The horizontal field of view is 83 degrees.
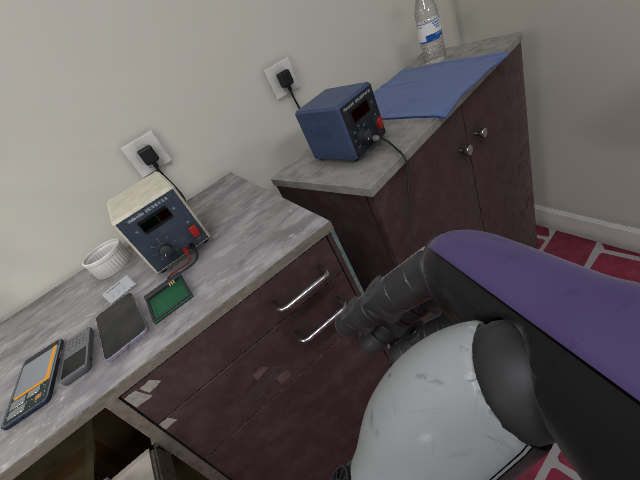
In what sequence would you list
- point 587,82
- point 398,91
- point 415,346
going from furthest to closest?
point 587,82
point 398,91
point 415,346

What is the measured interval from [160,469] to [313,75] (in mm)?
994

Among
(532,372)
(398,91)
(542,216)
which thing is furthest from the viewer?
(542,216)

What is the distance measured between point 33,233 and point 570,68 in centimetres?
150.6

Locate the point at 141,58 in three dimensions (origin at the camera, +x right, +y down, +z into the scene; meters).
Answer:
(-0.407, -0.414, 0.828)

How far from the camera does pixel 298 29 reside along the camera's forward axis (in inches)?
39.15

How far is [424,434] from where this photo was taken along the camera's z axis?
0.384 ft

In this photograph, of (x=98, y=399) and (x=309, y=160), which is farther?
(x=309, y=160)

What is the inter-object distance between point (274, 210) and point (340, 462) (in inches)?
24.05

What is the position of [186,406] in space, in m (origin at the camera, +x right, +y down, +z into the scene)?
(-0.213, 0.266, 0.580)

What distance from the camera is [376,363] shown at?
0.806m

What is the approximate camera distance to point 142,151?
0.859 metres

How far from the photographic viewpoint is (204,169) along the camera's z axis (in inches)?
38.55

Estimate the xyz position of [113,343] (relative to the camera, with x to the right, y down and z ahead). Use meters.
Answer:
(-0.326, 0.164, 0.574)

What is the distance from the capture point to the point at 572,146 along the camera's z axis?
1.224 m

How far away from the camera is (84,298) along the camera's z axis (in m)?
0.763

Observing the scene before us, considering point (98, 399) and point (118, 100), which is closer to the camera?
point (98, 399)

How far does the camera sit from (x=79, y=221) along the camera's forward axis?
0.865 metres

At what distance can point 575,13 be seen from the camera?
39.01 inches

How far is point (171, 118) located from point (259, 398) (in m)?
0.686

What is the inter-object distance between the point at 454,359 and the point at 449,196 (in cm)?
81.8

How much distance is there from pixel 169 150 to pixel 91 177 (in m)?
0.187
